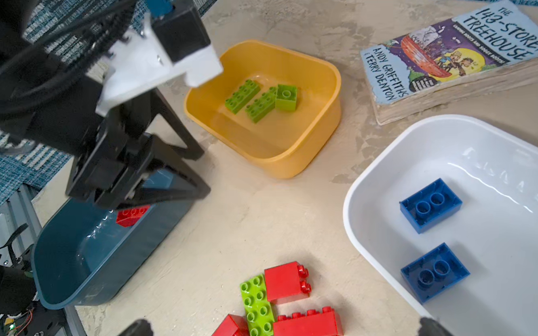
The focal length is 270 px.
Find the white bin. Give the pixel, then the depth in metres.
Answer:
[363,180], 0.272 metres

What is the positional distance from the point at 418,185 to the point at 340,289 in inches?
5.59

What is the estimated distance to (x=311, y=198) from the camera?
36.2cm

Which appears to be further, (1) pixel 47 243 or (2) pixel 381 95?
(1) pixel 47 243

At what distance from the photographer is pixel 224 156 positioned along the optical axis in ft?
1.525

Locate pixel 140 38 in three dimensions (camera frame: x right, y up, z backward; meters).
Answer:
(-0.086, 0.081, -0.196)

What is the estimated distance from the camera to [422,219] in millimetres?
280

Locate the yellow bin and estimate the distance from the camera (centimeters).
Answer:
(335, 82), 36.9 centimeters

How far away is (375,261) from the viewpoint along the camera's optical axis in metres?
0.230

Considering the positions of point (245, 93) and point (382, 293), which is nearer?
point (382, 293)

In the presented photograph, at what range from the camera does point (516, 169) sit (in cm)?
24.4

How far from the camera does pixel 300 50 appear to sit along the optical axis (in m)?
0.524

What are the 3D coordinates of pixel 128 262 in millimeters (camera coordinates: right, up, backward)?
(-197, -126, -390)

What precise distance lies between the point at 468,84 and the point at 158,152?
35.0 centimetres

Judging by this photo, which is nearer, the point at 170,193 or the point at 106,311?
the point at 170,193

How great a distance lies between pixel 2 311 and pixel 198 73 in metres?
0.491

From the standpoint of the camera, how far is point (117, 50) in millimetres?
197

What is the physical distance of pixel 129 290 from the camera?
1.321 feet

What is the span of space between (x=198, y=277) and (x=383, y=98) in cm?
33.2
